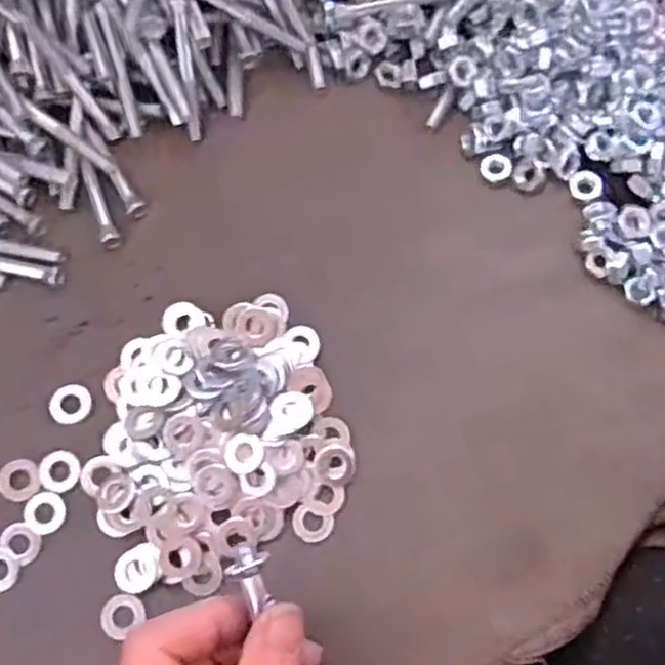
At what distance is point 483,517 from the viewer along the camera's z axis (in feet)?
0.937

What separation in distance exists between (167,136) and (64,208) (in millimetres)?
57

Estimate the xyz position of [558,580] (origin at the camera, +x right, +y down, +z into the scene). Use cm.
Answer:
(8.7, 9.5, 27.3)

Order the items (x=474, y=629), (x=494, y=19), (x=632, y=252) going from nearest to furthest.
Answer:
(x=474, y=629) < (x=632, y=252) < (x=494, y=19)

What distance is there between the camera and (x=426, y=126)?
340 millimetres

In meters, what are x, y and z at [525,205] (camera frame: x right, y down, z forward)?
(0.084, -0.055, 0.322)

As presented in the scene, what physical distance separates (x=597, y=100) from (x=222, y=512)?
237mm

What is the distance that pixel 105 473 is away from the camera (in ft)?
0.972

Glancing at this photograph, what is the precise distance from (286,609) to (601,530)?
0.125 meters

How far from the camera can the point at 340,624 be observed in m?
0.284

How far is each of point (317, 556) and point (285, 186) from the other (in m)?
0.164

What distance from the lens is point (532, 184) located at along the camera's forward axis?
1.058 feet

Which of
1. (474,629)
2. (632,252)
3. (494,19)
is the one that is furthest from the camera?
(494,19)

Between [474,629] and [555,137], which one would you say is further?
[555,137]

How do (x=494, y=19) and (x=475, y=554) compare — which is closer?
(x=475, y=554)

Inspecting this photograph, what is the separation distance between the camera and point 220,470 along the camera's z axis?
297 millimetres

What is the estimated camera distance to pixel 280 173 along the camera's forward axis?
0.339 meters

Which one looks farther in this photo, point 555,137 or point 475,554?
point 555,137

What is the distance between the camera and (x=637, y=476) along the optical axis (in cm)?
27.8

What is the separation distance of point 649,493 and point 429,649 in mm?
104

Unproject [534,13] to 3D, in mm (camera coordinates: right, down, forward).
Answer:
(89, -141, 330)

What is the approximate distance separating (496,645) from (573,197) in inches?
7.45

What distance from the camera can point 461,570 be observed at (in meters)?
0.284
